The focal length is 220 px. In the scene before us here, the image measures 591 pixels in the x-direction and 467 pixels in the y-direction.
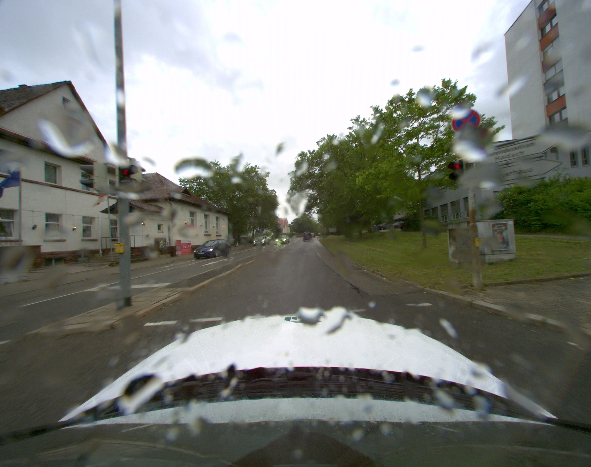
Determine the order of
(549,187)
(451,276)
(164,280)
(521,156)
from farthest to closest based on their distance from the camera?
(549,187) > (164,280) > (451,276) > (521,156)

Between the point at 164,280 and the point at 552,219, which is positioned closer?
the point at 164,280

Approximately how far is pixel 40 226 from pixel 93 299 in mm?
14653

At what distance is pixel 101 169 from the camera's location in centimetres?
432

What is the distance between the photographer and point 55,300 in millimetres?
6339

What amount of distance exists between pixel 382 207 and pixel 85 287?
986 inches

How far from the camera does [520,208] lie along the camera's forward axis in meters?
16.1

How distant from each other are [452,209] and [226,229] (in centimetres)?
3049

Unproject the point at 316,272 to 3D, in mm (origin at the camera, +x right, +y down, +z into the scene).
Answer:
(656, 1539, 8491)

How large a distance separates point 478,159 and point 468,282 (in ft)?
9.57

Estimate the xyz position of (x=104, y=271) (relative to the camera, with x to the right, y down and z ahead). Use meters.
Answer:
(-11.23, 2.22, 12.75)

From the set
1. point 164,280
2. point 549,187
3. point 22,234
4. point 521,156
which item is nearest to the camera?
point 521,156

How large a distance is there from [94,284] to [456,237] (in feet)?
43.9

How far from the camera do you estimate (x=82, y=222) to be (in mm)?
17295

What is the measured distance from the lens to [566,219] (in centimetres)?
1350

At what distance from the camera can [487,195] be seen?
21536mm

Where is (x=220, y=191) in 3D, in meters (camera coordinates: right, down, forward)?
(-12.30, -6.27, 34.19)

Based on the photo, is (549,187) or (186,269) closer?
(186,269)

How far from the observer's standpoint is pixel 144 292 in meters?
5.75

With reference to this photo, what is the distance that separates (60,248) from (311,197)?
23.0m

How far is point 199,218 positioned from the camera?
25069 millimetres

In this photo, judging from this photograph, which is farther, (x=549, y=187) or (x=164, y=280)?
(x=549, y=187)

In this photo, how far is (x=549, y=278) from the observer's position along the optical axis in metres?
5.49
